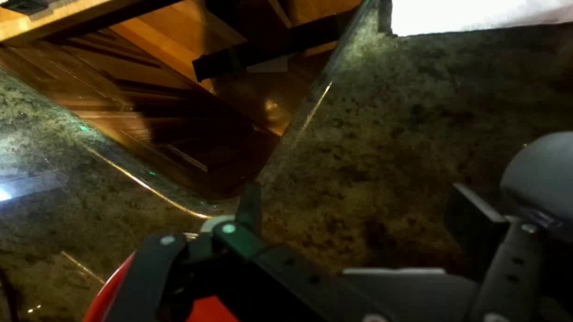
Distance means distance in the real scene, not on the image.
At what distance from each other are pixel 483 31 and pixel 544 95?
70 millimetres

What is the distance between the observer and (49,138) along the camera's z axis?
0.351m

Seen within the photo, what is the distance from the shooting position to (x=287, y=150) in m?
0.313

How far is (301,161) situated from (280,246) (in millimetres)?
214

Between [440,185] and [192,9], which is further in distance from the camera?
[192,9]

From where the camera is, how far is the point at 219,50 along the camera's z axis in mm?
1251

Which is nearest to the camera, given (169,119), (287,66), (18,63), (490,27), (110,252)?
(490,27)

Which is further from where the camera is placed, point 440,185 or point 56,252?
point 56,252

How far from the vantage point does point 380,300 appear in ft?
0.279

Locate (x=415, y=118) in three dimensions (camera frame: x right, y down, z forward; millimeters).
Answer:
(109, -36, 289)

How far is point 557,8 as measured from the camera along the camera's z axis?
0.260 m

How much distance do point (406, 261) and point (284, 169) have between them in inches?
5.39

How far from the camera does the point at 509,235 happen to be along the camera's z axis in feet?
0.366

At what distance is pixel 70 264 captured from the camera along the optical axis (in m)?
0.366

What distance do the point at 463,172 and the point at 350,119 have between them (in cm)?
10.5

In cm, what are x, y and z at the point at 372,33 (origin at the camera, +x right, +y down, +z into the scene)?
(7.2, -10.7, 28.6)

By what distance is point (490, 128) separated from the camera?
0.281 m

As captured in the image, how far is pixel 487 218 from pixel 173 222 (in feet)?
0.938

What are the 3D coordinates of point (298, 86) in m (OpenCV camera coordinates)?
(0.042, -0.264, 1.201)

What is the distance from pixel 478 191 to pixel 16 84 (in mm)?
464

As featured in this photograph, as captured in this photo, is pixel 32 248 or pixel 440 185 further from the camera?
pixel 32 248

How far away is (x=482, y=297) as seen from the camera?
7.6 cm

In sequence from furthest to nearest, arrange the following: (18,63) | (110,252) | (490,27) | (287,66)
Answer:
(287,66) > (18,63) > (110,252) > (490,27)
